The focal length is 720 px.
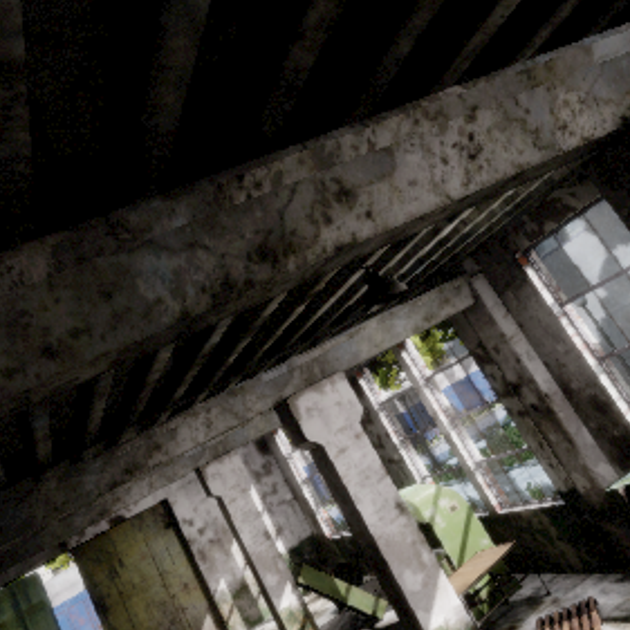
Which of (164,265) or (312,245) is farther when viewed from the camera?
(312,245)

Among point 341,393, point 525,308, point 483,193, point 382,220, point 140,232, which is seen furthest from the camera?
point 525,308

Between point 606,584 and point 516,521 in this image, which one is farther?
point 516,521

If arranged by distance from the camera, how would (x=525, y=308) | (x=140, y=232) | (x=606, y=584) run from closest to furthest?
(x=140, y=232) < (x=525, y=308) < (x=606, y=584)

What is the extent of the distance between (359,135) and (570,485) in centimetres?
905

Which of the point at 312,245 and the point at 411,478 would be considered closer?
the point at 312,245

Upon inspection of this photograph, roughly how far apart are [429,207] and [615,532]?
8.32 metres

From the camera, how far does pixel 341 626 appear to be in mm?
15076

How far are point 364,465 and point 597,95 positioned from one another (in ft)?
20.0

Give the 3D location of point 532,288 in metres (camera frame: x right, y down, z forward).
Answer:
(2.70, -0.40, 9.60)

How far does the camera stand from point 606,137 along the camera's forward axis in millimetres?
3536

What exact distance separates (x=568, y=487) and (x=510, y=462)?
1325 centimetres

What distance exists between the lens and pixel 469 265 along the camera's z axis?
10240 mm

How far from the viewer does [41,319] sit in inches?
88.7

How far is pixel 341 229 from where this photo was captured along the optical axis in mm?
2781

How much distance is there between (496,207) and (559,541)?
231 inches

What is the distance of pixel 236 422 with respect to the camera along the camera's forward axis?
28.2ft

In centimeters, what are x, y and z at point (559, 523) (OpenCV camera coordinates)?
(341, 292, 1127)

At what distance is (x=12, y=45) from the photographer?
62.0 inches

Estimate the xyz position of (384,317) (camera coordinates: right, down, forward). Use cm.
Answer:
(84, -2, 950)

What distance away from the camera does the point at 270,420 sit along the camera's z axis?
14936 millimetres

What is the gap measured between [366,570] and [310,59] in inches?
688

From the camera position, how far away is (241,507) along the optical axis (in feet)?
46.3
